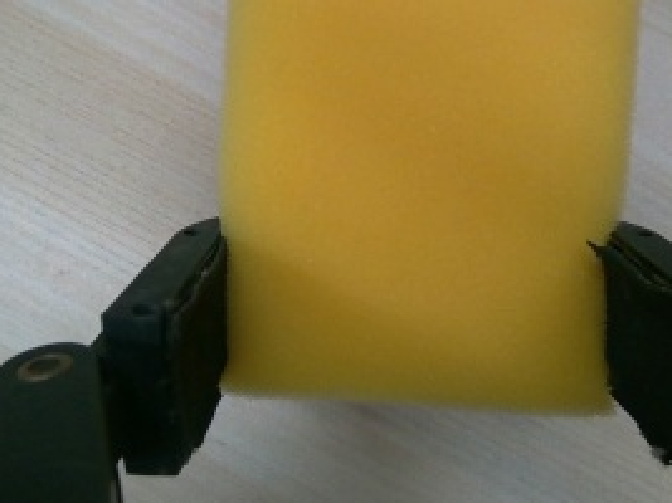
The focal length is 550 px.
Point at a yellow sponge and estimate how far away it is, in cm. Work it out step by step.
Pixel: (434, 31)
Opposite edges: (224, 142), (623, 166)
Apparent size = √((623 − 224)² + (166 − 142)²) = 400 px
Actual size ≈ 6.8 cm
Distance from the camera = focal length × actual size ÷ apparent size = 550 × 6.8 ÷ 400 = 9.3 cm
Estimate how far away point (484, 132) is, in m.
0.09
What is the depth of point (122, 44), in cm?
14.4
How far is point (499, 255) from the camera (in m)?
0.09
